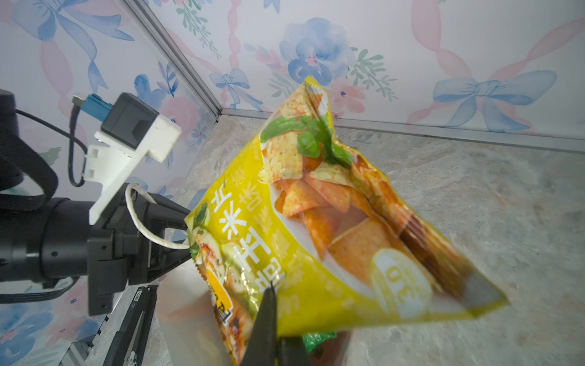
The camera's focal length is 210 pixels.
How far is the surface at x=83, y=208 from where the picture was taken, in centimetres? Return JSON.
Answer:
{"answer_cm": 16.8}
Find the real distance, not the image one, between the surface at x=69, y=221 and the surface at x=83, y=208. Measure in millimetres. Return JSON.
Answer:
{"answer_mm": 14}
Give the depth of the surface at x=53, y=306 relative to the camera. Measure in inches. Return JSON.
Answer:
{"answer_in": 18.6}
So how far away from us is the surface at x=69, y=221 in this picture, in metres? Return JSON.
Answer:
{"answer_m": 0.156}
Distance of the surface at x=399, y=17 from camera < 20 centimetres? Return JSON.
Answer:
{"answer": false}
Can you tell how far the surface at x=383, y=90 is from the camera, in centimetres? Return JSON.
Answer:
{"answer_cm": 42.7}
